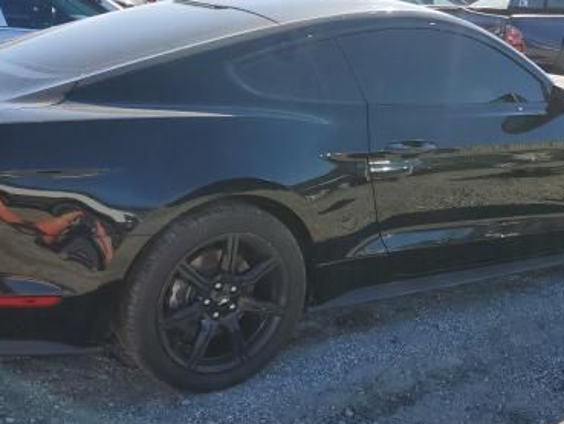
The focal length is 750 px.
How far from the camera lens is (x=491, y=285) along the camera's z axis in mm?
4397

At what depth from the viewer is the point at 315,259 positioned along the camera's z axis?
10.7ft

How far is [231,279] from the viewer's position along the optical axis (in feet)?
9.98

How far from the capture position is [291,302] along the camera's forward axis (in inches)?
126

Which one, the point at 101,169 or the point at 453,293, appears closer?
the point at 101,169

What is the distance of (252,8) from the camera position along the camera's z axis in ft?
11.7

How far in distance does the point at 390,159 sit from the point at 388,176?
76 millimetres

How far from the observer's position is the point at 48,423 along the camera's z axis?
2.86 m

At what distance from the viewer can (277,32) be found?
3.24m

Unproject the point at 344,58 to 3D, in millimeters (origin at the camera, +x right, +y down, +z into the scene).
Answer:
(282, -688, 3372)

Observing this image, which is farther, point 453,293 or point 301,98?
point 453,293

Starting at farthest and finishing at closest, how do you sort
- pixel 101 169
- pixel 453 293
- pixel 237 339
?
pixel 453 293, pixel 237 339, pixel 101 169

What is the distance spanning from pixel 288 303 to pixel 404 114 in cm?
102

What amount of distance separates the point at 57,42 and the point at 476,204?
2130mm

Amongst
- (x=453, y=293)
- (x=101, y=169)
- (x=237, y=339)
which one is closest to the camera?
(x=101, y=169)

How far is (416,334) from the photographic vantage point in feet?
12.3

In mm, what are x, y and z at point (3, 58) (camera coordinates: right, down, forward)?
(-1223, -673, 3297)

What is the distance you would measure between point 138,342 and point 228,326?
1.33 ft

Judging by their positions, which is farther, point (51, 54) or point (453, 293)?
point (453, 293)

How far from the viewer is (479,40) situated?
3.83 meters

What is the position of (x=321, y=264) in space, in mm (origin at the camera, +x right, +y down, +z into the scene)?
(173, 226, 3281)

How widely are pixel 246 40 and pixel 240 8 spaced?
1.67 ft

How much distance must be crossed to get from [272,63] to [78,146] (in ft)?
3.12
